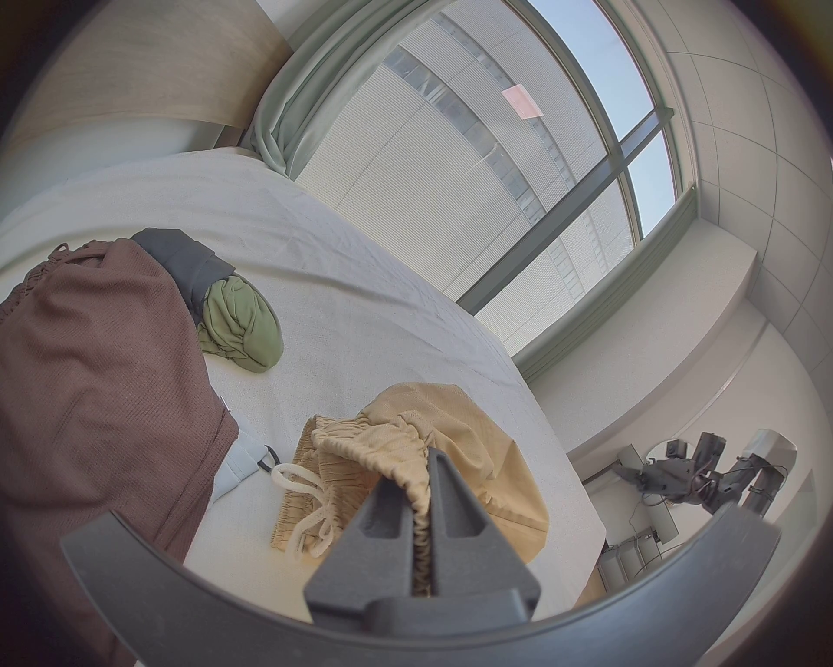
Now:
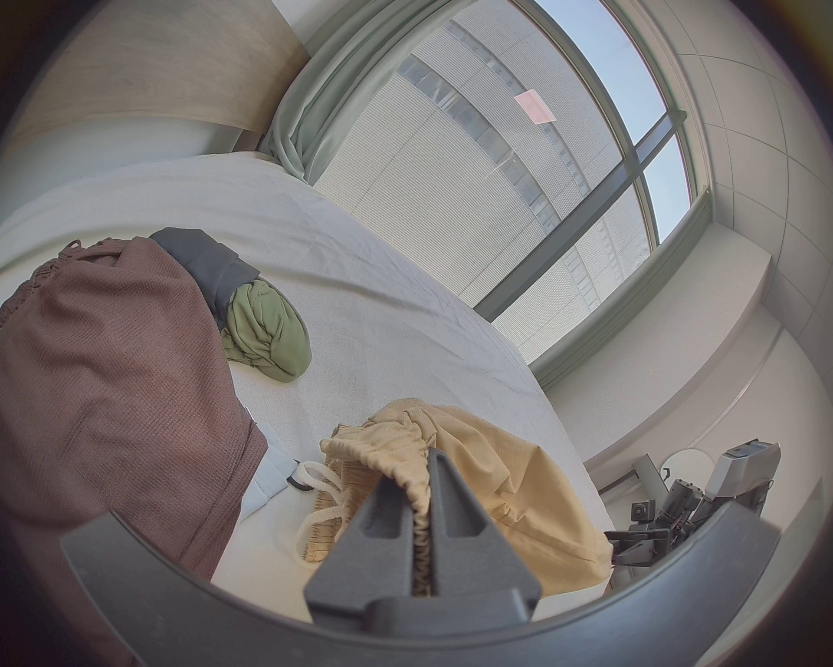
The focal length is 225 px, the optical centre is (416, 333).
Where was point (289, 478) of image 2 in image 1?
[260, 462]
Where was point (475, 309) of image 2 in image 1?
[458, 302]
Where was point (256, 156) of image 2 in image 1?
[237, 151]
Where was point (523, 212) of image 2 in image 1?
[510, 206]
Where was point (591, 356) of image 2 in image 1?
[574, 348]
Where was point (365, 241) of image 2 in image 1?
[345, 235]
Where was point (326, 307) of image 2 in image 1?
[301, 301]
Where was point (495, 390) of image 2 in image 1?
[473, 381]
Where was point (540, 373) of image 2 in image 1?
[524, 365]
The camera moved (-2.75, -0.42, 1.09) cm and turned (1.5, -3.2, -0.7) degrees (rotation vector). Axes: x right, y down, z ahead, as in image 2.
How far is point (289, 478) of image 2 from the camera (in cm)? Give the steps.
In image 1: (260, 462)
Lens distortion: too large to triangulate
Estimated depth ~ 16.7 cm
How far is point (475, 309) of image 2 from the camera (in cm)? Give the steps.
In image 1: (458, 302)
Lens distortion: small
With the camera's turn undone = (458, 302) rotated by (-1.5, 3.2, 0.7) degrees = (471, 308)
Parallax in x = 471 - 475 = -4 px, too small to triangulate
Estimated depth ~ 158.7 cm
